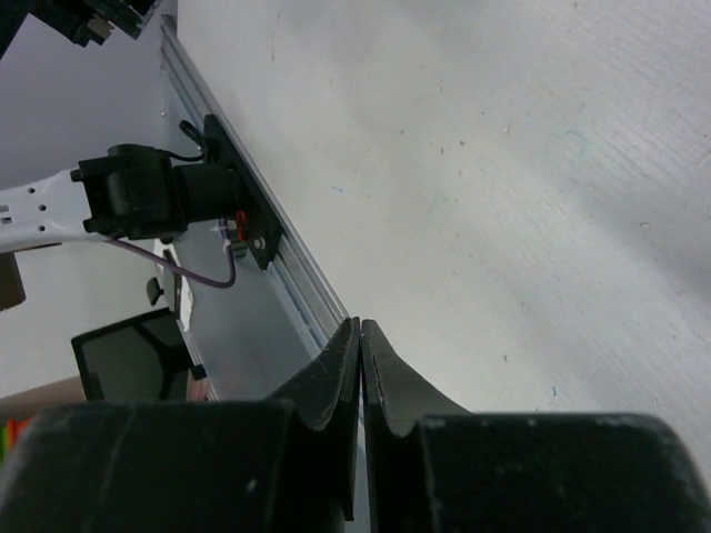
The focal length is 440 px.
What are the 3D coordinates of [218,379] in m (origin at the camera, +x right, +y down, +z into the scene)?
(-0.268, 0.194, 0.799)

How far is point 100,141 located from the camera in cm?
68.2

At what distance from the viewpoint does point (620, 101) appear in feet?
0.56

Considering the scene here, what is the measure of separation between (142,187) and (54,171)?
400 mm

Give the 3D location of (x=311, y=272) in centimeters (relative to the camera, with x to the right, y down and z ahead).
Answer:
(-4.9, -0.1, 40.8)

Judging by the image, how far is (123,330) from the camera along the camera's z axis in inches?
60.92

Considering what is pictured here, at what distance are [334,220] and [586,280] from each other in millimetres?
211

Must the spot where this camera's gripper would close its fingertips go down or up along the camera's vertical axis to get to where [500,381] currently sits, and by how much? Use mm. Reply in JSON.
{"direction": "down", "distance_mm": 45}

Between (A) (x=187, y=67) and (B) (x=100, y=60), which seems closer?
(A) (x=187, y=67)

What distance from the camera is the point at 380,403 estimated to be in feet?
0.25

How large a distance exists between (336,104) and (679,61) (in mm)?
222

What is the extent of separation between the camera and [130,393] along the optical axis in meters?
1.50

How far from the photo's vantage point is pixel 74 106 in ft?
2.04

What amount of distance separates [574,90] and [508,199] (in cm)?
5.8

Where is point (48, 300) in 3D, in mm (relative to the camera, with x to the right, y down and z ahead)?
(-1287, 110, 1758)

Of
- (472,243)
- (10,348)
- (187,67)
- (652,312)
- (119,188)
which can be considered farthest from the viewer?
(10,348)

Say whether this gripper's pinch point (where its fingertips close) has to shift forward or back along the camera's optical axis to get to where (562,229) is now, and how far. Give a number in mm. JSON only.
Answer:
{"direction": "forward", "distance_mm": 54}

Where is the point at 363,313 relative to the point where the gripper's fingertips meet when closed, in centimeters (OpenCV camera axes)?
(0.1, 1.5, 20.8)

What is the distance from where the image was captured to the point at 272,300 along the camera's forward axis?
19.68 inches

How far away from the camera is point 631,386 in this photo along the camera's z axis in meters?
0.19

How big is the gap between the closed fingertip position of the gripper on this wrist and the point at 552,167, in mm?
122

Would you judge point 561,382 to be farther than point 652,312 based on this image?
Yes

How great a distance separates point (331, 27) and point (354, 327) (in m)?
0.26

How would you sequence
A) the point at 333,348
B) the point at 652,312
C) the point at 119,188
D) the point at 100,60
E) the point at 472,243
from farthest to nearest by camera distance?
the point at 100,60 > the point at 119,188 > the point at 472,243 > the point at 652,312 > the point at 333,348

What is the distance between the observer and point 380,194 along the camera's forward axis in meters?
0.31

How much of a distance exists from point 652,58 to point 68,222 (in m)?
0.43

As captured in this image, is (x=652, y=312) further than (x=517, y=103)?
No
